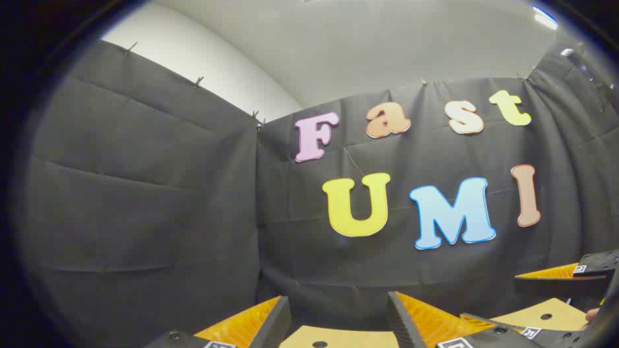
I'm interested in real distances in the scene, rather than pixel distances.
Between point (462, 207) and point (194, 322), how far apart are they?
1539mm

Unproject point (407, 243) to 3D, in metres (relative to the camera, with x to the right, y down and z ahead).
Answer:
(0.500, 0.403, 0.941)

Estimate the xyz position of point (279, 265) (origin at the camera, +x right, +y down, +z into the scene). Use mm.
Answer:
(-213, 670, 1248)

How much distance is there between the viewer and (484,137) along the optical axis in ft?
2.905

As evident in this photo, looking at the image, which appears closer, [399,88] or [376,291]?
[376,291]

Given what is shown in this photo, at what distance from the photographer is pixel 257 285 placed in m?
1.199

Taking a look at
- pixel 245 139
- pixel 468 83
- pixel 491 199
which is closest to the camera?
pixel 491 199

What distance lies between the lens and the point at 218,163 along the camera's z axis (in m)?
1.282

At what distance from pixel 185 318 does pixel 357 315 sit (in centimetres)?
94.1

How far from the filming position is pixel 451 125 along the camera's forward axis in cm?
101.4

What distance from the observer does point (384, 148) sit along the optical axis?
1.190 metres

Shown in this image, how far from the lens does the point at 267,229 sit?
1.384 m

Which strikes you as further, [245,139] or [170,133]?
[245,139]

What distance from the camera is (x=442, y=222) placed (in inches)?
34.87

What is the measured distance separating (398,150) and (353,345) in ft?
3.829

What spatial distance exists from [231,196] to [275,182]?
0.339m

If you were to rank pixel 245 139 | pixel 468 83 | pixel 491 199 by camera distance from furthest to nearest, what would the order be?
pixel 245 139
pixel 468 83
pixel 491 199

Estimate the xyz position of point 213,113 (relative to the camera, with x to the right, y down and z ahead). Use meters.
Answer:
(-0.682, -0.499, 1.321)

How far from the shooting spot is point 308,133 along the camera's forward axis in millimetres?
1502

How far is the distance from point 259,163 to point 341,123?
28.37 inches

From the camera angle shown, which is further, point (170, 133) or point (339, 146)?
point (339, 146)

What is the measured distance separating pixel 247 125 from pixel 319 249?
123.3cm

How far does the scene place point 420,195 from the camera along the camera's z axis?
992 millimetres
